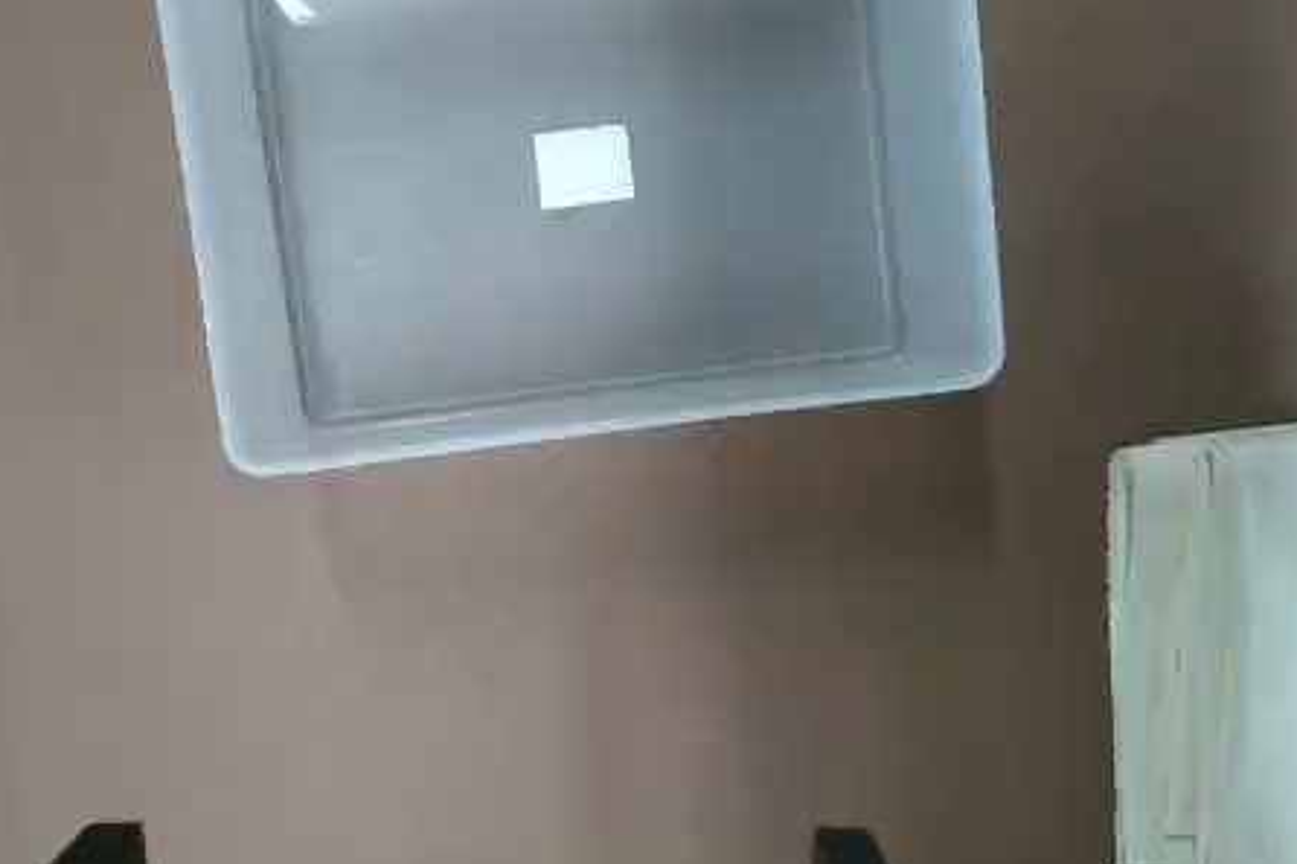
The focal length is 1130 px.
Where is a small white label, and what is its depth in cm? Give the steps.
Location: (583, 164)
Edge pixels: (539, 171), (629, 163)
Apparent span = √((629 − 539)² + (171 − 163)²) = 90 px
Physical span ≈ 4.4 cm
Distance from the camera = focal length × physical span / apparent span = 1130 × 4.4 / 90 = 55.2 cm
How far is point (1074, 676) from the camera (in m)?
0.575
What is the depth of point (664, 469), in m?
0.567
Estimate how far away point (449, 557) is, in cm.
57.2
